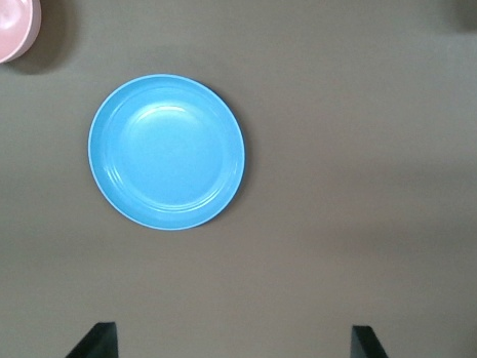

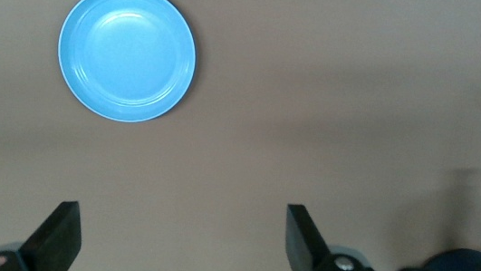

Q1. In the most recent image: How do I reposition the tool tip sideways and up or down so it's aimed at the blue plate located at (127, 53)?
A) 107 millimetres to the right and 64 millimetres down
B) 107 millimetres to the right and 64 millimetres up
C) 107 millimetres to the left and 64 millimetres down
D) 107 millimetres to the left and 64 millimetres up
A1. D

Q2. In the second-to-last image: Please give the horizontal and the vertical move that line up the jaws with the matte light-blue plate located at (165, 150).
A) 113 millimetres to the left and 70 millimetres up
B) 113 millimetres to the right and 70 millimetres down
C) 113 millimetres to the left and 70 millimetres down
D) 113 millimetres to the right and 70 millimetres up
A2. A

